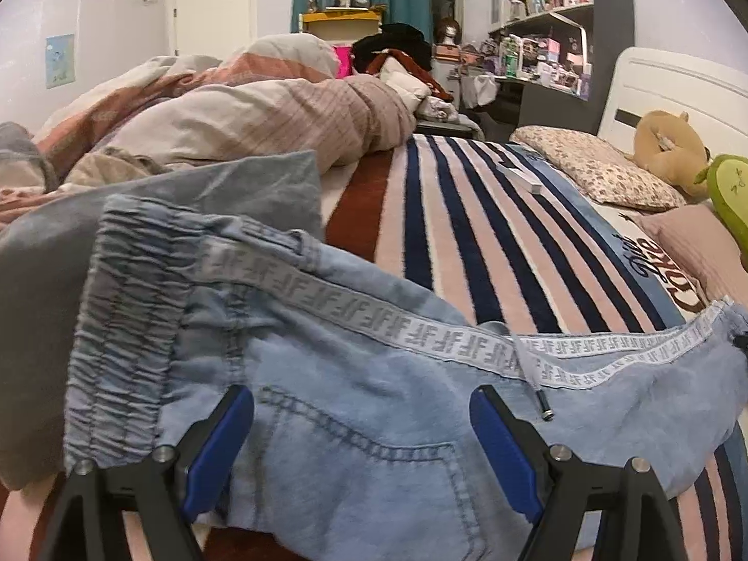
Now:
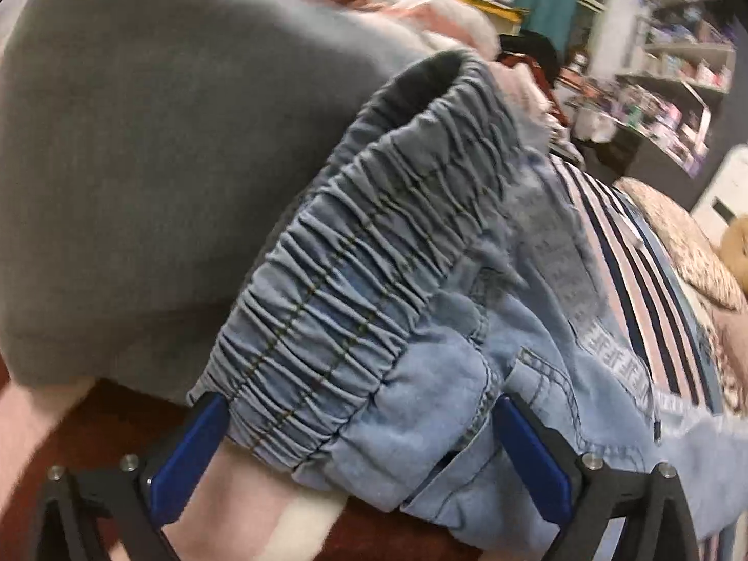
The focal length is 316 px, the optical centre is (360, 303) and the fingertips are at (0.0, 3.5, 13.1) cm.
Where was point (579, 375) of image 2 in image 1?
[375, 382]
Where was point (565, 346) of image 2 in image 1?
[344, 361]
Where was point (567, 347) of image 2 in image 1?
[346, 361]
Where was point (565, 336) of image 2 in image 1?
[337, 352]
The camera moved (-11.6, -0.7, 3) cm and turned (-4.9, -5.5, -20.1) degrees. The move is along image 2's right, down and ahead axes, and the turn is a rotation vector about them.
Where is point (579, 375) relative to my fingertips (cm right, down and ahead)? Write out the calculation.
Same point in image 1: (375, 382)
Lens distortion: too large to triangulate
Depth by eye ~ 14.0 cm
Right of the camera ~ 12.1 cm
Down from the camera ~ 4.0 cm
Offset = (right, down, depth) - fingertips = (12.1, 4.0, 14.0) - (0.0, 3.5, 13.1) = (12.1, 0.5, 0.9) cm
Would closing now pinch that exact spot? no
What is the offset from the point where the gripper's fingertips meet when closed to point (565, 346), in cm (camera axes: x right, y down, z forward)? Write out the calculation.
Same point in image 1: (344, 361)
Lens distortion: too large to triangulate
Depth by eye ~ 14.0 cm
Right of the camera ~ 10.8 cm
Down from the camera ~ 2.3 cm
Offset = (right, down, depth) - fingertips = (10.8, 2.3, 14.0) - (0.0, 3.5, 13.1) = (10.8, -1.2, 0.9) cm
Would closing now pinch that exact spot? no
